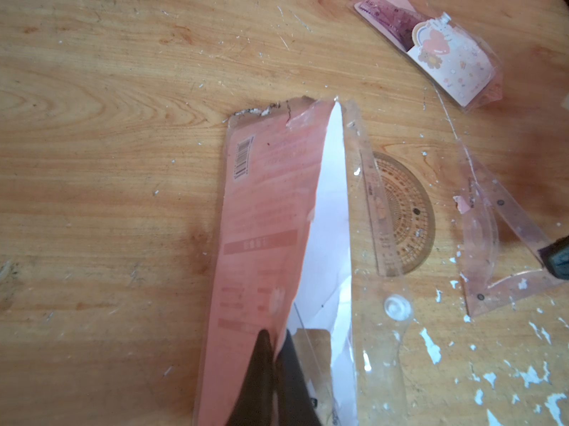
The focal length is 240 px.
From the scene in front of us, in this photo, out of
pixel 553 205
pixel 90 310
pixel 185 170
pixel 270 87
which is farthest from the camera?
pixel 553 205

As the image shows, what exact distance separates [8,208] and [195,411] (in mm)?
155

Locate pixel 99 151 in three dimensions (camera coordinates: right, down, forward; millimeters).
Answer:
(-127, -40, 156)

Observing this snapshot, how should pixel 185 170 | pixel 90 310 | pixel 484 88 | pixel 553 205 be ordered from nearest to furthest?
1. pixel 90 310
2. pixel 185 170
3. pixel 553 205
4. pixel 484 88

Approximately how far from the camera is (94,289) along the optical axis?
5.18 inches

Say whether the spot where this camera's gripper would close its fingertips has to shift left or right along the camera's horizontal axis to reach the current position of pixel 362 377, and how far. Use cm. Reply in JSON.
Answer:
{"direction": "right", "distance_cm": 5.2}

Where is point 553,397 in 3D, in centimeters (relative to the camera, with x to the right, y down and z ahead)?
(18.3, 11.8, 17.6)

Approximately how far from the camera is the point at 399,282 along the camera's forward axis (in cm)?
17.7

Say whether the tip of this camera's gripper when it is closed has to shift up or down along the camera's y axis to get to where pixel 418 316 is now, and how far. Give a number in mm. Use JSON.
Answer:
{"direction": "down", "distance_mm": 19}

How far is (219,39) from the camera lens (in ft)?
0.696

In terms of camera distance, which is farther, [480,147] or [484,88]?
[484,88]

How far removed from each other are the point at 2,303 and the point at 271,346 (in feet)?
0.488

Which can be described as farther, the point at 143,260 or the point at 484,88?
the point at 484,88

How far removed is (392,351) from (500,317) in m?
0.094

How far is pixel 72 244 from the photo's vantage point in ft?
0.446

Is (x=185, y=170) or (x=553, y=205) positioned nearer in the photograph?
(x=185, y=170)

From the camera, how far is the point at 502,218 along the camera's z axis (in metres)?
0.219

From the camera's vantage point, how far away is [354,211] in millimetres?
187

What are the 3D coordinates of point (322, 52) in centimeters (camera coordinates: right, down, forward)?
(3.8, -15.2, 23.8)

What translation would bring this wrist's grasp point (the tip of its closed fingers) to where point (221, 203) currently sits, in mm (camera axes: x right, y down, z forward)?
(-39, -54, 68)

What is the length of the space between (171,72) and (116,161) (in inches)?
3.36

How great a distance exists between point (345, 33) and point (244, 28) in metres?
0.110

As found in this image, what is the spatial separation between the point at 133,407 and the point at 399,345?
0.519ft

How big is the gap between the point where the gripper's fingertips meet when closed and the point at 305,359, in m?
0.027

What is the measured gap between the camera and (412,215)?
0.198m

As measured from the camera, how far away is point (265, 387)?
0.068m

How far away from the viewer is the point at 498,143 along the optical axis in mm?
251
